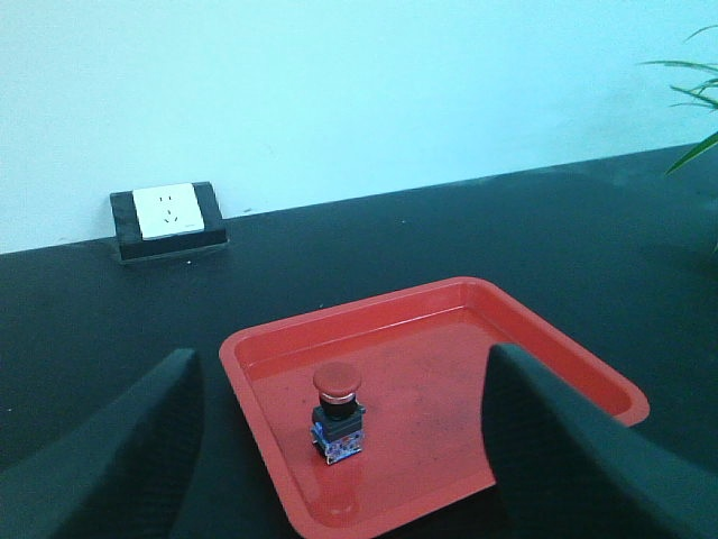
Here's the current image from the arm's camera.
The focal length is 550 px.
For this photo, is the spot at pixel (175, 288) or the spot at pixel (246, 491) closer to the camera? The spot at pixel (246, 491) sits closer.
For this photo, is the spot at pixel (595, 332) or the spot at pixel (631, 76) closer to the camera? The spot at pixel (595, 332) sits closer.
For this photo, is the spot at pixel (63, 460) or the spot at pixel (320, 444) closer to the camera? The spot at pixel (63, 460) sits closer.
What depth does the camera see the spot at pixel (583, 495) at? It's roughly 7.7 cm from the lens.
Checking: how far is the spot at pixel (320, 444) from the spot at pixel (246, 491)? Just about 6.7 cm.
